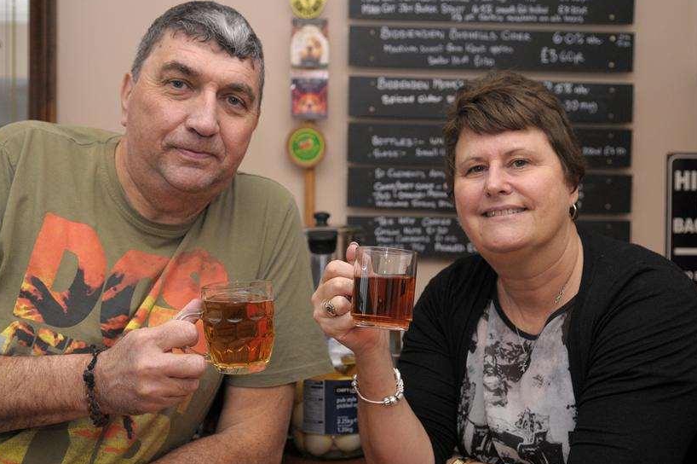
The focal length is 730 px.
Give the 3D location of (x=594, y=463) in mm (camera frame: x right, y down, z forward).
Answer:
(476, 448, 1432)

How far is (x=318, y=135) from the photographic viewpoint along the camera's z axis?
9.38ft

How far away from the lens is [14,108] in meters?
2.73

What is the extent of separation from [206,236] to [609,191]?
186 cm

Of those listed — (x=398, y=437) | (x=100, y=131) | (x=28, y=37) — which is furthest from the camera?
(x=28, y=37)

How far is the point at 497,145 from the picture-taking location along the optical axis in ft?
5.30

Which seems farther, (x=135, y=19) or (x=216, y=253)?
(x=135, y=19)

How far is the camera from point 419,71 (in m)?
2.91

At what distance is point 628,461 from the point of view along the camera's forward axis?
142cm

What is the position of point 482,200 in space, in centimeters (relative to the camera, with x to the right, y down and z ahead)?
(29, -7, 161)

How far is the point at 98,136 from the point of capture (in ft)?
5.86

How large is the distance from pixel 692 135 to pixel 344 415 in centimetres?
206

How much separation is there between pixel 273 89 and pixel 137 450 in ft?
5.61

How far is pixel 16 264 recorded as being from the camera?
5.02ft

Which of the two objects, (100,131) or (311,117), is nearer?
(100,131)

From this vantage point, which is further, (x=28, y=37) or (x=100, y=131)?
(x=28, y=37)

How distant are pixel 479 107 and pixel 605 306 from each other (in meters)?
0.52

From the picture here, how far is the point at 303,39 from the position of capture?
2826 millimetres

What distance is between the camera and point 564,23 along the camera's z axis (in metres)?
2.92

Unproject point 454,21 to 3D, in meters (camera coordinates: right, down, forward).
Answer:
(0.42, -0.83, 2.89)

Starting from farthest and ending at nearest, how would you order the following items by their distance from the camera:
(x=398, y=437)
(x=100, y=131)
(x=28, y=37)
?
(x=28, y=37), (x=100, y=131), (x=398, y=437)

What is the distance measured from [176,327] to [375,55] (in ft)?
6.17

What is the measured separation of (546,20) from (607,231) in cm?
87
